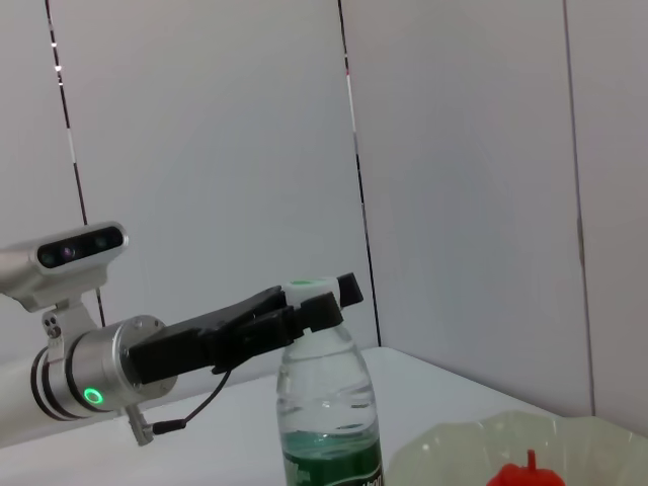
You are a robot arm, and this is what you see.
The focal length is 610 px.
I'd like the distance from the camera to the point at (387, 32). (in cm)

About 83.9 centimetres.

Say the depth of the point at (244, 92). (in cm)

It's roughly 87.3 centimetres from the lens.

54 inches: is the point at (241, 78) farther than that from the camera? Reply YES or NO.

NO

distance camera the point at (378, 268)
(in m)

Estimated at 0.961 metres.

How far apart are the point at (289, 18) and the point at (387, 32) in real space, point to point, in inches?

Somewhere around 6.0 inches.

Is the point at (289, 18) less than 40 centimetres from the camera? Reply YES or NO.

NO

